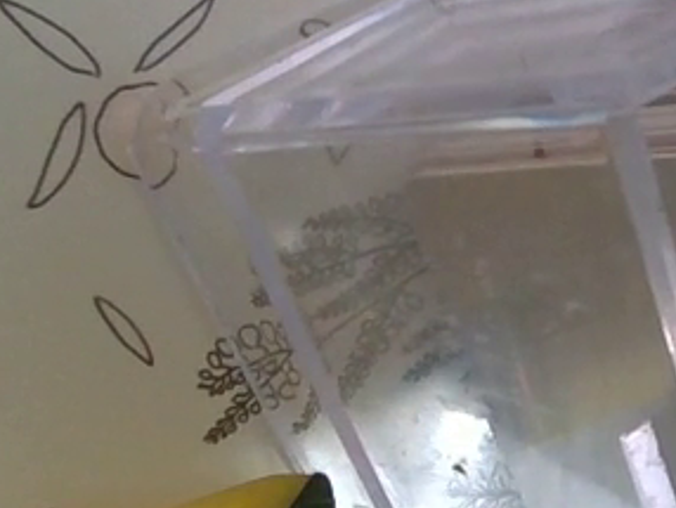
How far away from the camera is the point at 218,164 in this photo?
0.091 meters

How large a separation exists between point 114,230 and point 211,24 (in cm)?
2.1

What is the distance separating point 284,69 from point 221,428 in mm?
36

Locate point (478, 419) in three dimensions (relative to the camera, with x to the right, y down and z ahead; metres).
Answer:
(0.017, 0.020, 0.111)

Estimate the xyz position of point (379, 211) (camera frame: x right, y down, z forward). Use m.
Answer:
(0.005, -0.005, 0.099)

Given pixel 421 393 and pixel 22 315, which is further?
pixel 421 393

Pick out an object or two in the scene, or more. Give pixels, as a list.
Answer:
- clear plastic stand [521, 320]

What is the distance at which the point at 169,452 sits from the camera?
0.313ft

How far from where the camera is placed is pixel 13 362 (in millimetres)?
87

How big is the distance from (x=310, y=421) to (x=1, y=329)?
32 mm

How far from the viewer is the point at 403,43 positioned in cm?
8.9

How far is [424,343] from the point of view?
105 mm

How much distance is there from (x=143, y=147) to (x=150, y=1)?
13mm

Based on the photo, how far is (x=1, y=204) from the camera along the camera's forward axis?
0.084 meters

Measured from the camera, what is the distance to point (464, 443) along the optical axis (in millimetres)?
111

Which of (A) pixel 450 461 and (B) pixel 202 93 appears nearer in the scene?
(B) pixel 202 93

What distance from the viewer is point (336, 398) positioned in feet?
0.335
